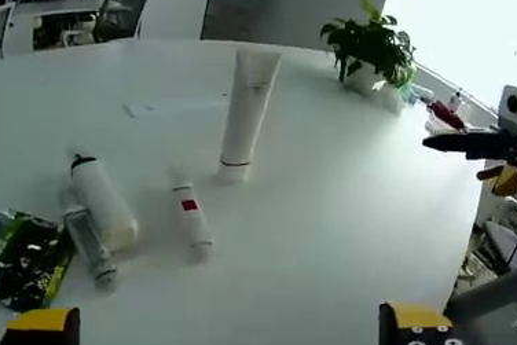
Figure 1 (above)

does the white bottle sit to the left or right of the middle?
left

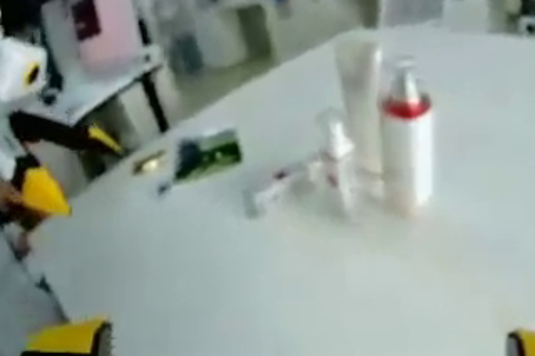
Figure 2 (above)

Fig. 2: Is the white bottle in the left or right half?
right

